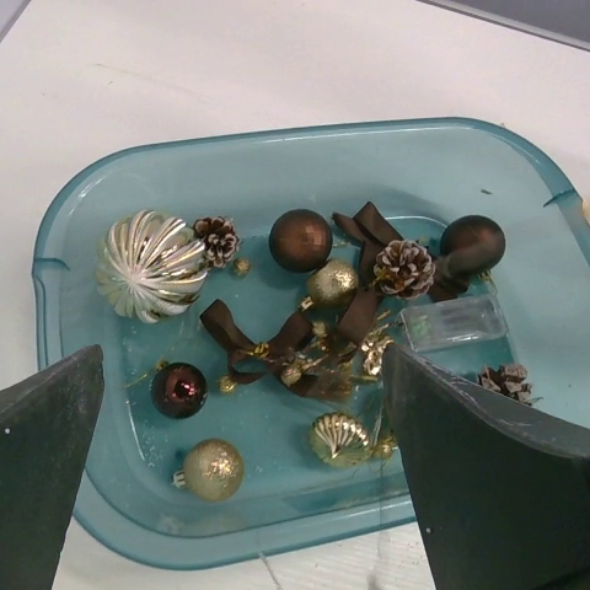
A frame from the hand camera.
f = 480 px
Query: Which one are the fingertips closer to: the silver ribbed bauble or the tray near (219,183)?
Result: Out of the silver ribbed bauble and the tray, the TCP is closer to the silver ribbed bauble.
